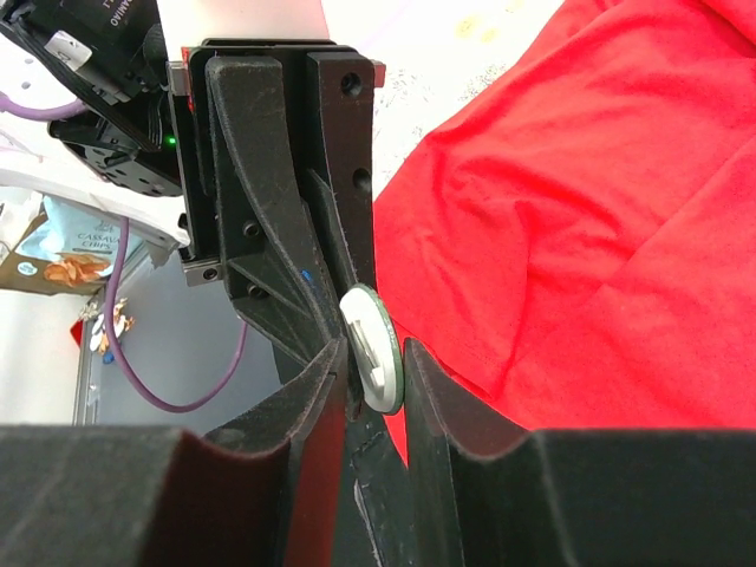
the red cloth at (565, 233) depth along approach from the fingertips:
17.3 cm
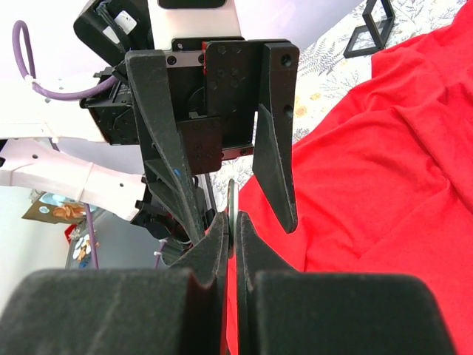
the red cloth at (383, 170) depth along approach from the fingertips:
17.9 cm
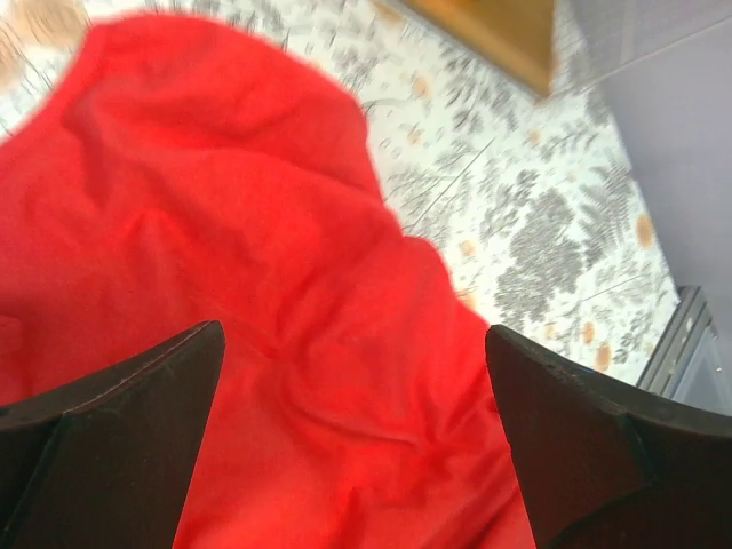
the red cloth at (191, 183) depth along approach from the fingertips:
9.8 cm
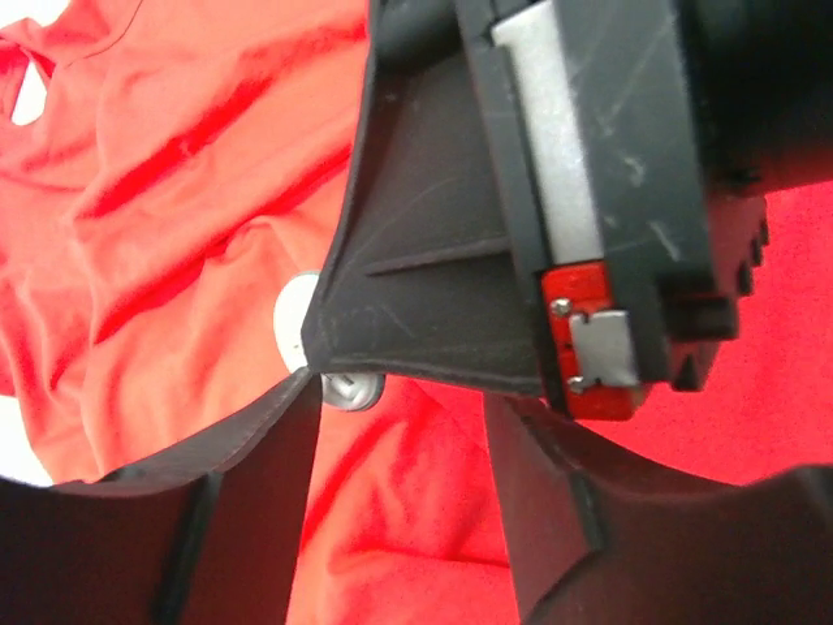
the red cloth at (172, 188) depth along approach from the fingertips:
16.9 cm
